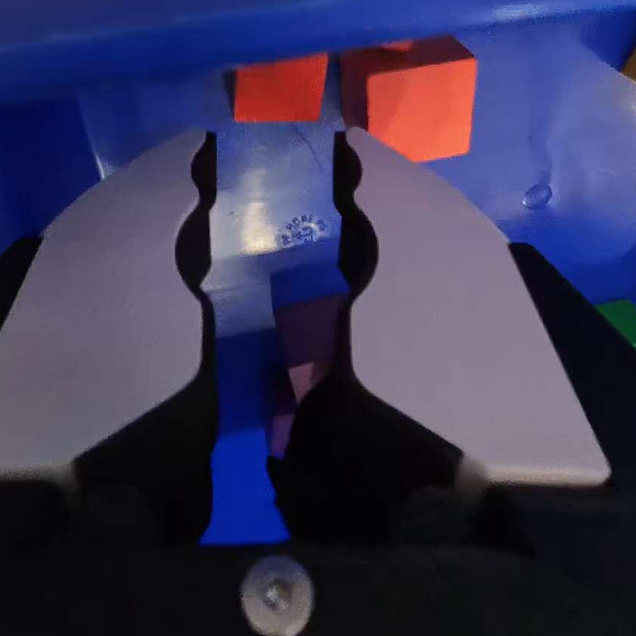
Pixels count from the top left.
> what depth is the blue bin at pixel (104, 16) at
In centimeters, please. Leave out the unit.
4.4
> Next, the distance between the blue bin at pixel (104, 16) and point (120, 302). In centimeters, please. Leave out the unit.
4.5
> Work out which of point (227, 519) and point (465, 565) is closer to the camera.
point (465, 565)
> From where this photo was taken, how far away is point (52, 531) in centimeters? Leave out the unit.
6.7
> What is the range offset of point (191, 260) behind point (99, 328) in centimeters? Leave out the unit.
2.0
